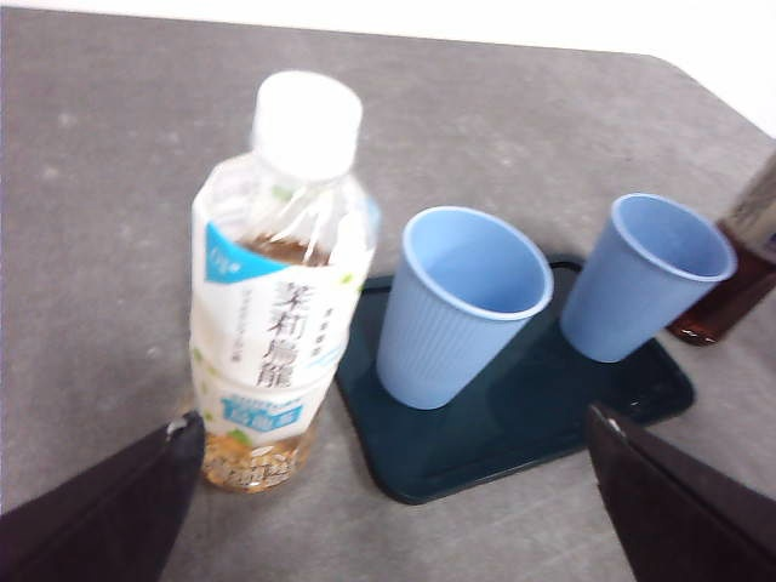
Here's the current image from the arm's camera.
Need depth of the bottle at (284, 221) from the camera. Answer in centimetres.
Approx. 17.1cm.
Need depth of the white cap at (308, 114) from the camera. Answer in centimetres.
Approx. 15.8cm.
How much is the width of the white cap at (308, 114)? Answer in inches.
Approx. 1.2in.
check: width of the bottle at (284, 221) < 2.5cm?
No.
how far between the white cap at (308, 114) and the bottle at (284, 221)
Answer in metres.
Approx. 0.033m.
